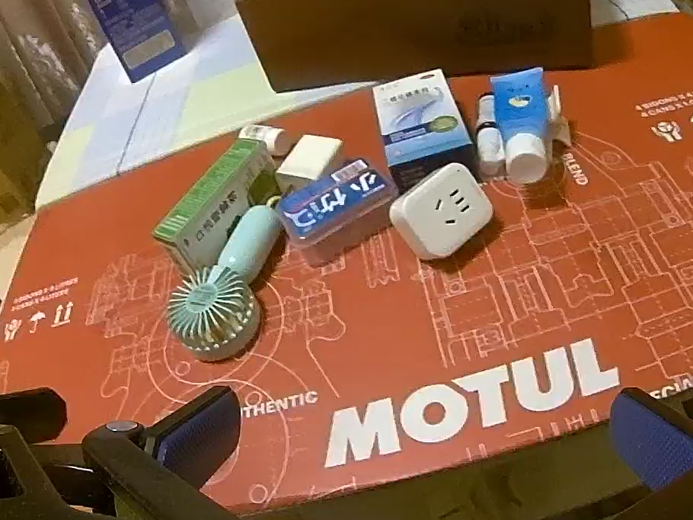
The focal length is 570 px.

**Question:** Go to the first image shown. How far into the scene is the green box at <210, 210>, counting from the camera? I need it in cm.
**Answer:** 41.4

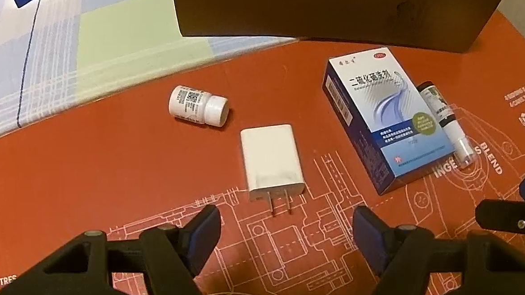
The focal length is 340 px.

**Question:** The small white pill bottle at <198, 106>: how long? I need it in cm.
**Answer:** 5.2

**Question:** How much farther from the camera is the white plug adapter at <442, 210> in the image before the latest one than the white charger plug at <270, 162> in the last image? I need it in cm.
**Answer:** 13.2

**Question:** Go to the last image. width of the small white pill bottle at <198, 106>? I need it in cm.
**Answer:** 2.9

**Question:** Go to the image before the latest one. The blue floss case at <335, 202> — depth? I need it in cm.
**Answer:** 41.4

